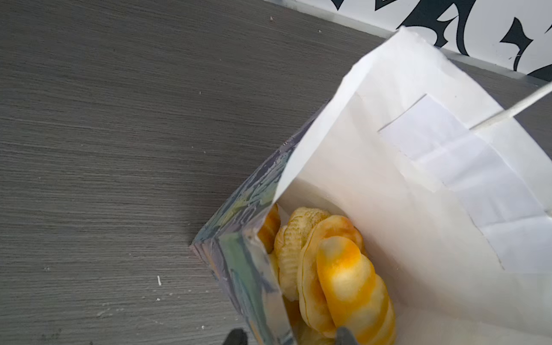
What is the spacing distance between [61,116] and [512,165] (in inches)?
15.07

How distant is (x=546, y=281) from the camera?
15.1 centimetres

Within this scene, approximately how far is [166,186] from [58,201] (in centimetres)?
10.1

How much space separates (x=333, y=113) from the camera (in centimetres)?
10.2

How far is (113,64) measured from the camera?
0.336m

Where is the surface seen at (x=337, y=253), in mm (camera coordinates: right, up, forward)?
(45, -54, 203)

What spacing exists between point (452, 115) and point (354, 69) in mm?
63

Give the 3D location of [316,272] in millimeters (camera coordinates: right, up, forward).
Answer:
(31, -70, 208)

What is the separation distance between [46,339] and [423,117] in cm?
35.1

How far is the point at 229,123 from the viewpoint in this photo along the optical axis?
1.205 feet

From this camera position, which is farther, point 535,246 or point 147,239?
point 147,239

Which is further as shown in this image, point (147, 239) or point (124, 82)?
point (124, 82)

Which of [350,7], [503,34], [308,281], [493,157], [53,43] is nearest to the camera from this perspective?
[493,157]

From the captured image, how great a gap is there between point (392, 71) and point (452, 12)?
0.447 m

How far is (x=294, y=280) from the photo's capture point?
228 mm

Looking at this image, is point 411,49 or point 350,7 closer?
point 411,49

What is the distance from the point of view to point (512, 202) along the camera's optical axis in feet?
0.482

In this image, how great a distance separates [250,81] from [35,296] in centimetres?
31.9

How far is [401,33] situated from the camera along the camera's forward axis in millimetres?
112

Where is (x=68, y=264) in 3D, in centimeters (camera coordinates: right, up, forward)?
(-20.2, -8.4, 27.7)

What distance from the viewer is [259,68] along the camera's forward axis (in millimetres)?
402

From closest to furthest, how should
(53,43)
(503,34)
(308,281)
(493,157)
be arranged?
(493,157) → (308,281) → (53,43) → (503,34)

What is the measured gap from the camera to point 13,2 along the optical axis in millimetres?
317
